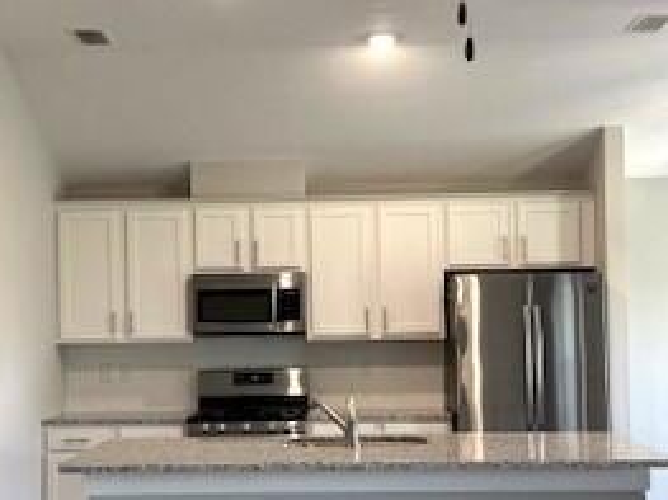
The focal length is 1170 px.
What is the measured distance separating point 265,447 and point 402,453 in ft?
2.01

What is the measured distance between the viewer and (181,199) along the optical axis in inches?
287

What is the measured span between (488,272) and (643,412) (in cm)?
144

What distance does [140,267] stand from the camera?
700 cm

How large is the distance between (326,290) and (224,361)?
806mm

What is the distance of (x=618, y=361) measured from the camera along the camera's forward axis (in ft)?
22.4

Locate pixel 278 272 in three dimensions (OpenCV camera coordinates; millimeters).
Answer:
(-333, 137, 6946)

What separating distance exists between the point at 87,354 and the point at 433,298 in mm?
2155

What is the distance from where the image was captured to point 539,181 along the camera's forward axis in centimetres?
756

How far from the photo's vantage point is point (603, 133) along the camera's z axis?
695 cm

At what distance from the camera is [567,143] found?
23.4 feet

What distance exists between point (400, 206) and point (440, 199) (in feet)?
0.81

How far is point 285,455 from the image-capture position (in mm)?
4597

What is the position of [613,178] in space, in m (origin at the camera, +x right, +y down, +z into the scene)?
(1.63, -0.41, 6.91)

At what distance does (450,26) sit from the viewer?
5668mm

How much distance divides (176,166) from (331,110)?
1.12m

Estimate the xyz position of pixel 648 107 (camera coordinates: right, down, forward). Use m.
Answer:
(1.78, -0.80, 6.72)

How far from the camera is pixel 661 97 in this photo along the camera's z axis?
6601 millimetres
